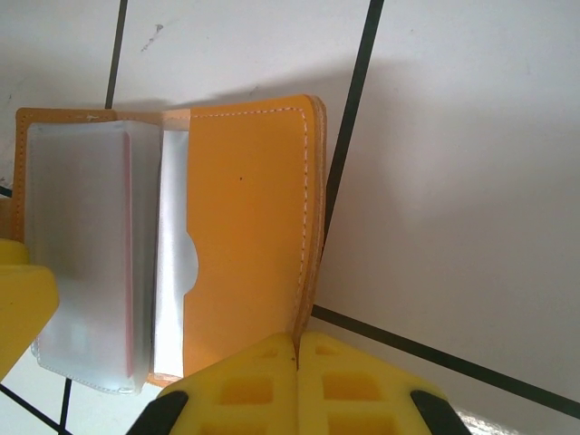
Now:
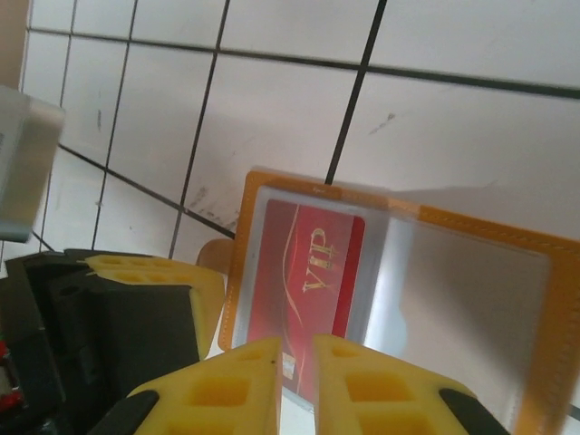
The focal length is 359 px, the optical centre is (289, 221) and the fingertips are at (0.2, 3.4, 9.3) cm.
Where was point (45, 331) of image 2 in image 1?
out of view
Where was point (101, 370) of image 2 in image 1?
out of view
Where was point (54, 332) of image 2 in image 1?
out of view
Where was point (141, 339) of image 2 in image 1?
out of view
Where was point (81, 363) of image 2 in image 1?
out of view
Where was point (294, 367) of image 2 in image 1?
[87, 337]
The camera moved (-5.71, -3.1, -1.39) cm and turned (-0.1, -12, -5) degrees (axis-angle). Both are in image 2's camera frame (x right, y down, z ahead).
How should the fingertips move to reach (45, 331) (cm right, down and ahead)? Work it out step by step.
Same point in image 1: out of view, so can't triangulate
Depth ≈ 9.7 cm
Right of the camera = (x - centre x) × depth / focal length = (45 - 289) × 9.7 / 359 = -6.6 cm
Down from the camera = (y - centre y) × depth / focal length = (331 - 221) × 9.7 / 359 = 3.0 cm
Offset = (right, down, depth) - fingertips = (-6.6, 3.0, 9.7) - (0.2, 3.4, 9.3) = (-6.8, -0.4, 0.4) cm
Between the fingers? no
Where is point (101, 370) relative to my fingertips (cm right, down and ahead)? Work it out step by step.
Same point in image 1: out of view, so can't triangulate
Depth ≈ 13.2 cm
Right of the camera = (x - centre x) × depth / focal length = (101 - 289) × 13.2 / 359 = -6.9 cm
Down from the camera = (y - centre y) × depth / focal length = (370 - 221) × 13.2 / 359 = 5.5 cm
Offset = (right, down, depth) - fingertips = (-6.9, 5.5, 13.2) - (0.2, 3.4, 9.3) = (-7.1, 2.1, 3.9) cm
Between the fingers? no
